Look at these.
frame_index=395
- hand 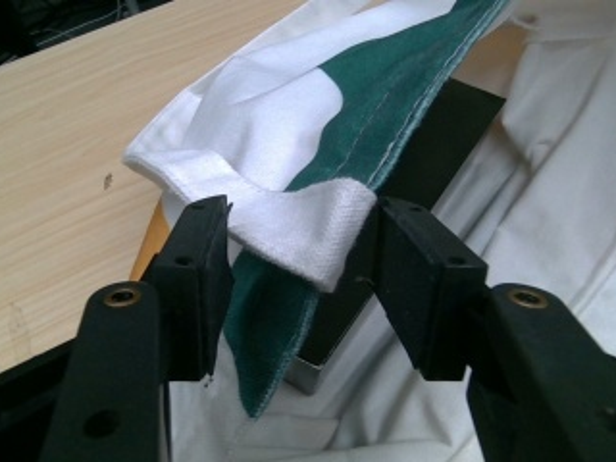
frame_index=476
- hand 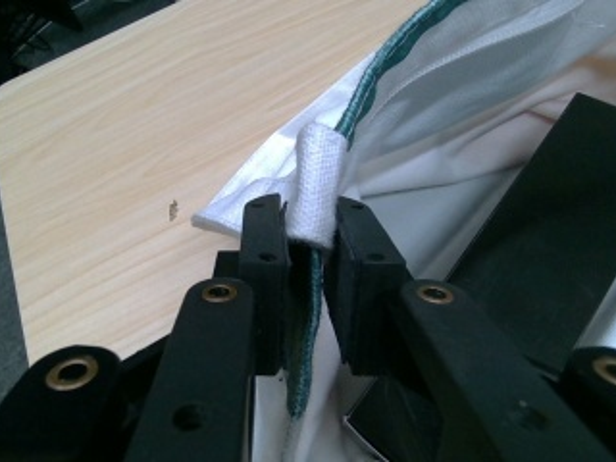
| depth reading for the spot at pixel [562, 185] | 18 cm. |
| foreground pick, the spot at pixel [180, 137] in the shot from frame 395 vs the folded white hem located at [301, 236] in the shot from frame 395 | The folded white hem located at [301, 236] in the shot from frame 395. |
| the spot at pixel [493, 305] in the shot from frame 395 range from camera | 7 cm. |
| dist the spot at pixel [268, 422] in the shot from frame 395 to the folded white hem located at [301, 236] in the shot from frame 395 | 12 cm. |
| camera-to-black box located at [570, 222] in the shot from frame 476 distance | 17 cm. |
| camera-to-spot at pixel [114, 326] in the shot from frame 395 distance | 6 cm. |
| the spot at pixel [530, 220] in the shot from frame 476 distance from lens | 18 cm. |
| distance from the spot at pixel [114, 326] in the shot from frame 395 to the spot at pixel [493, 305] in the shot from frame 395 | 6 cm. |
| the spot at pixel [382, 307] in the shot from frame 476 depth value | 8 cm. |
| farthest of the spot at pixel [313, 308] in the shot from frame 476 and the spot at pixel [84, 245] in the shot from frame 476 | The spot at pixel [84, 245] in the shot from frame 476. |
